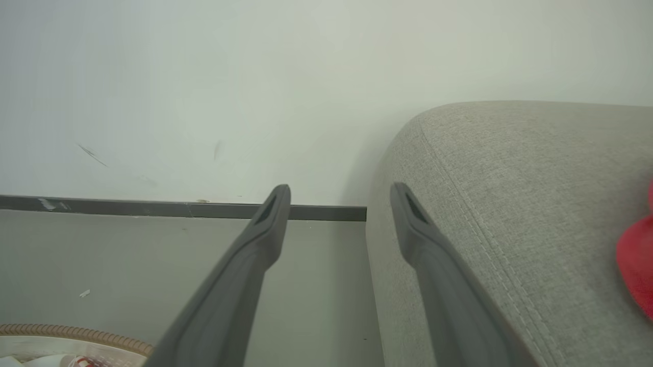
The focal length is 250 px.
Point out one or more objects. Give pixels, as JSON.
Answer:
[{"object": "seat", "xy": [510, 204]}, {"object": "plain red garment", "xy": [637, 260]}, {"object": "black baseboard", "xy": [153, 208]}]

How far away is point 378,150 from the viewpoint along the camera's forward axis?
1.276ft
